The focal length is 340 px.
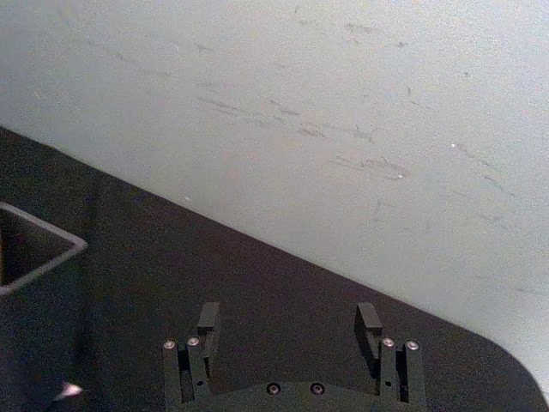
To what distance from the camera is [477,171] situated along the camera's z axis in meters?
0.365

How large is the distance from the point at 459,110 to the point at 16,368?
1.366 ft

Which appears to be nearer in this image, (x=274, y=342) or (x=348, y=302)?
(x=274, y=342)

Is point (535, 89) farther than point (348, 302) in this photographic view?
No

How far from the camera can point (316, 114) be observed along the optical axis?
40.0cm

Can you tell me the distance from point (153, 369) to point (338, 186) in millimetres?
282

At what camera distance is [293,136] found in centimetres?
41.9

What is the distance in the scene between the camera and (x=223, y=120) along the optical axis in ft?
1.452

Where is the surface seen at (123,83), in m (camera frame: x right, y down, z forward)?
(-0.210, -0.172, 0.472)

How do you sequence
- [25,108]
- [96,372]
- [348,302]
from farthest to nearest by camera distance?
[25,108], [348,302], [96,372]

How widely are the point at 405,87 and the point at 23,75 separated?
56.2cm

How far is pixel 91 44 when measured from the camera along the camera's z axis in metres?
0.466

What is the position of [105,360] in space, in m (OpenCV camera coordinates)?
(-0.132, 0.123, 0.266)

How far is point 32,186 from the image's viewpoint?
44.1cm

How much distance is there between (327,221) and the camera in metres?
0.445

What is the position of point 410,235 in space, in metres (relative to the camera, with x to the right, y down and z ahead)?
(0.171, 0.036, 0.416)

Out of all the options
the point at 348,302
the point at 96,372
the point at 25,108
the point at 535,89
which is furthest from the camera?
the point at 25,108

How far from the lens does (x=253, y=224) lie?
0.485 metres

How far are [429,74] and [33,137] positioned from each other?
1.985 feet

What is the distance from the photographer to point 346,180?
0.417m

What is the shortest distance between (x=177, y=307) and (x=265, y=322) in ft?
0.295

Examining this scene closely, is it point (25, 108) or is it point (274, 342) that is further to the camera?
point (25, 108)

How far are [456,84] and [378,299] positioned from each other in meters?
0.266
